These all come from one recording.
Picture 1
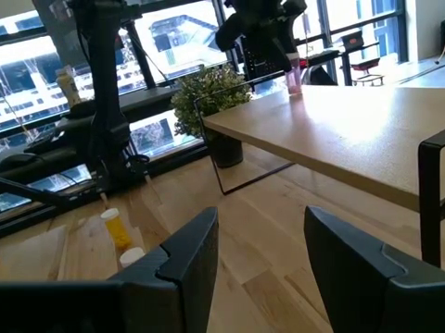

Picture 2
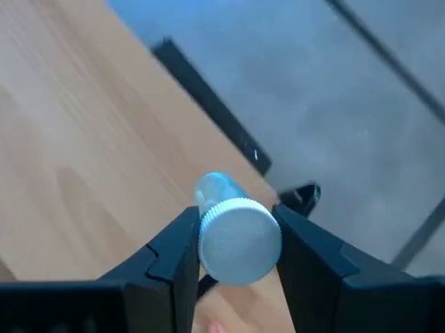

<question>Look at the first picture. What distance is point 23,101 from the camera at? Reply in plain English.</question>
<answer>Point 23,101 lies at roughly 246.1 cm from the camera.</answer>
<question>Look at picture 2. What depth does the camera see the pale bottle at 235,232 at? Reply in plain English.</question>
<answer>The camera sees the pale bottle at 235,232 at a depth of 9.1 cm.</answer>
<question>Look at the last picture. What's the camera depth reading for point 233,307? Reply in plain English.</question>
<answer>The camera is separated from point 233,307 by 38.2 cm.</answer>
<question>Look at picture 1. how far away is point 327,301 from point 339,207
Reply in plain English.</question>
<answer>A string stretched from point 339,207 to point 327,301 would measure 37.0 cm.</answer>
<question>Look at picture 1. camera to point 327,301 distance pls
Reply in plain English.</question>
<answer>From the lens, point 327,301 is about 8.4 cm away.</answer>
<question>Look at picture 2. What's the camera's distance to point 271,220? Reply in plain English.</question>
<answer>From the lens, point 271,220 is about 9.2 cm away.</answer>
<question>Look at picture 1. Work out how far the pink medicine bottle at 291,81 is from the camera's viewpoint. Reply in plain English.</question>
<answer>Looking through the camera, the pink medicine bottle at 291,81 is about 48.9 cm away.</answer>
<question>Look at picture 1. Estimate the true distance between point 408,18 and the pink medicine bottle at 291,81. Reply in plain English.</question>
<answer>The direct distance between point 408,18 and the pink medicine bottle at 291,81 works out to 397.5 cm.</answer>
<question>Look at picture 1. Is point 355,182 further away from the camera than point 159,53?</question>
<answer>no</answer>
